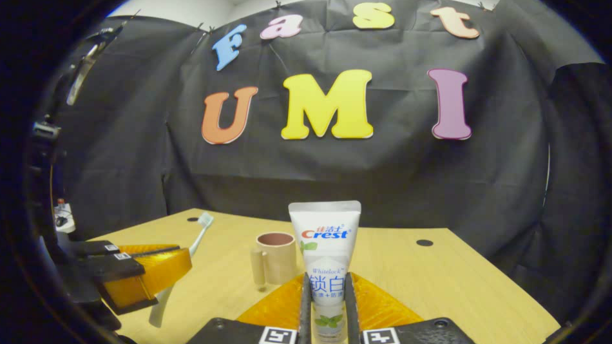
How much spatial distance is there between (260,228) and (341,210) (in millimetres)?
635

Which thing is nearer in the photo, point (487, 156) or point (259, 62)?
point (487, 156)

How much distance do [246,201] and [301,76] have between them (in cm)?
64.5

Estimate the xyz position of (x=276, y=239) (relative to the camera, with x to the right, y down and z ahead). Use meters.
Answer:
(-0.063, 0.155, 0.394)

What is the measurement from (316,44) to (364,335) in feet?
3.391

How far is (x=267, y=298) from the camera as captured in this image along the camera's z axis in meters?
0.100

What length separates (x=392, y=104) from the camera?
668 millimetres

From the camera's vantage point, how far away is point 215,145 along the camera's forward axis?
89.6cm

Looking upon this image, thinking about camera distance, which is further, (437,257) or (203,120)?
(203,120)

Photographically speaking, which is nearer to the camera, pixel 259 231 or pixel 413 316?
pixel 413 316

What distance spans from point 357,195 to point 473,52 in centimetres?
88.8

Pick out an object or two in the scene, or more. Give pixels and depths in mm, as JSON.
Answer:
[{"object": "toothpaste tube", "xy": [326, 256], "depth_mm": 121}, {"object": "desktop", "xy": [466, 294], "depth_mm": 226}]

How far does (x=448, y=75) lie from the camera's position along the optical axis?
562mm

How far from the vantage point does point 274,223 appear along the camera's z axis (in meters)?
0.771

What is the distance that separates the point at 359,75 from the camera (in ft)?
2.328

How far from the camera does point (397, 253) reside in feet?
1.554

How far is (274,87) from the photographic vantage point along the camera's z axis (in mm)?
826

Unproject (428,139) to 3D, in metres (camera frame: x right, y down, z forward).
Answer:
(0.423, -0.138, 0.623)
